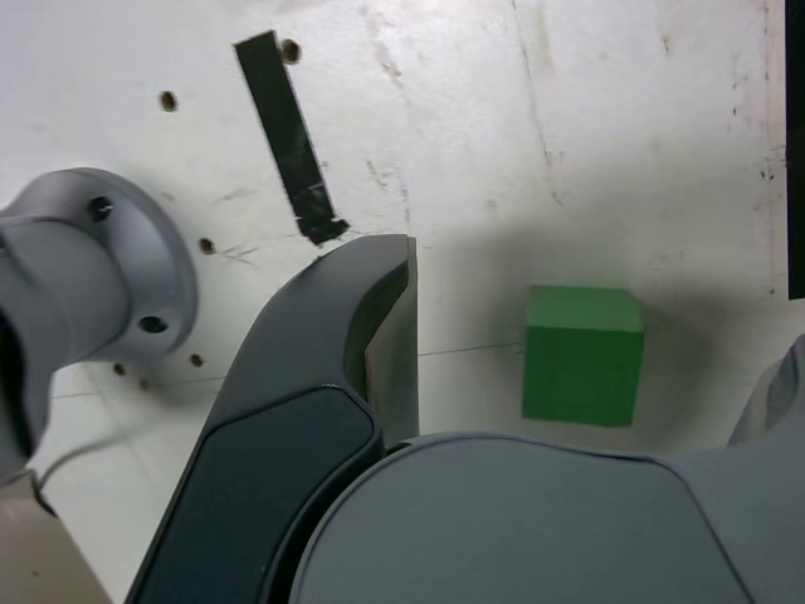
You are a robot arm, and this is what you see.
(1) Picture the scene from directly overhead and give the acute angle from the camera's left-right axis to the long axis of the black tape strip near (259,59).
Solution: 70 degrees
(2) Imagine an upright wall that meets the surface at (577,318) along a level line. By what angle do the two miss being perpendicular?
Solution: 89 degrees
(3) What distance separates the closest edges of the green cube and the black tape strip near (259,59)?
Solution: 3.3 inches
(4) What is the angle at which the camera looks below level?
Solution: 62 degrees
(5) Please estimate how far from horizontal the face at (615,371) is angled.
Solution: 4 degrees
